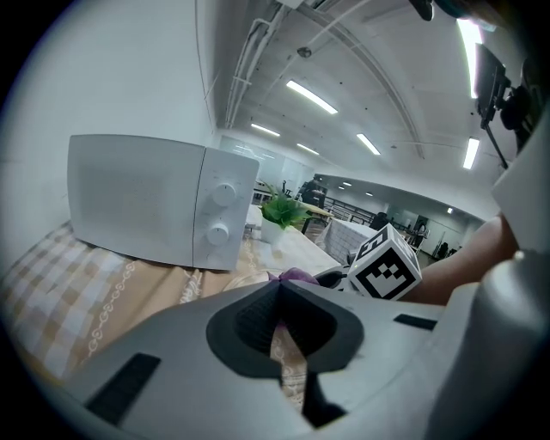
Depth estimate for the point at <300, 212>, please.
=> 44.1 cm
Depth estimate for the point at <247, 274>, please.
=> 29.5 cm
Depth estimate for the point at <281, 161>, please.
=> 538.0 cm
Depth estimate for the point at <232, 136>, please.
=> 465.4 cm
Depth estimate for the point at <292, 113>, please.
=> 376.3 cm
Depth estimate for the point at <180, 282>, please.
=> 20.4 cm
